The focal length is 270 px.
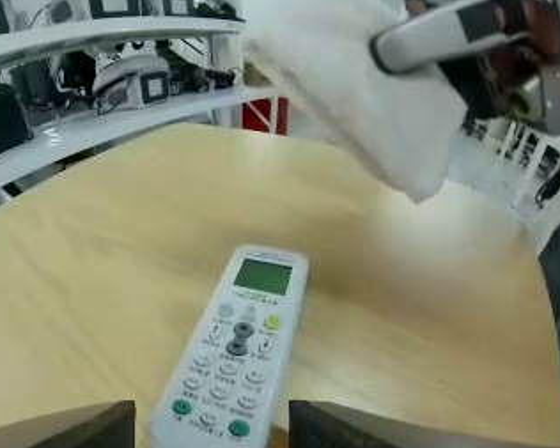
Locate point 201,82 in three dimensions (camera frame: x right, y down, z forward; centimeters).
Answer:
(-45.1, -90.5, 157.7)

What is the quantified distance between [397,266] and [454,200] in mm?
177

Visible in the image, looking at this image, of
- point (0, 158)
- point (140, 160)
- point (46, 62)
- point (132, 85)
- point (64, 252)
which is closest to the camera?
point (64, 252)

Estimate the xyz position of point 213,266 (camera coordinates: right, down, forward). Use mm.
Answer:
(-47, 30, 187)

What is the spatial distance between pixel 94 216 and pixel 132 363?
0.180 m

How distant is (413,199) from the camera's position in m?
0.181

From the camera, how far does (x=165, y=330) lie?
13.7 centimetres

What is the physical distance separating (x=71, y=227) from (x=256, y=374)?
0.762 ft

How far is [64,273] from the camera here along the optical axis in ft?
0.537

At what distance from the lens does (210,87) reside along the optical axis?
64.82 inches

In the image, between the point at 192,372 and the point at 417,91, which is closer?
the point at 192,372

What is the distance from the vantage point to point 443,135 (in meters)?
0.171

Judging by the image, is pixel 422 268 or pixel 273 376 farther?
pixel 422 268

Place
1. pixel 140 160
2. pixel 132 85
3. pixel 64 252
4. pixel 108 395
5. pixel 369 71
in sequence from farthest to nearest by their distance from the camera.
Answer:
1. pixel 132 85
2. pixel 140 160
3. pixel 64 252
4. pixel 369 71
5. pixel 108 395

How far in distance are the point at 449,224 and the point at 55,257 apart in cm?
37.8

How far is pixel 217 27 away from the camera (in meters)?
1.188

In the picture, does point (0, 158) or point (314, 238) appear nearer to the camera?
point (314, 238)

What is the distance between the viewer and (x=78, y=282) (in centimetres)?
15.8

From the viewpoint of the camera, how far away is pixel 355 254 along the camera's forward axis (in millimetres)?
213

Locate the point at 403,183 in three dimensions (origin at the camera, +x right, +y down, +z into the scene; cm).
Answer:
(7.9, -2.7, 17.5)

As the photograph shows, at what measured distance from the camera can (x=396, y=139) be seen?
162 mm

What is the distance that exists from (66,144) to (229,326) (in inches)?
37.82

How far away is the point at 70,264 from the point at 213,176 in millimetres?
188
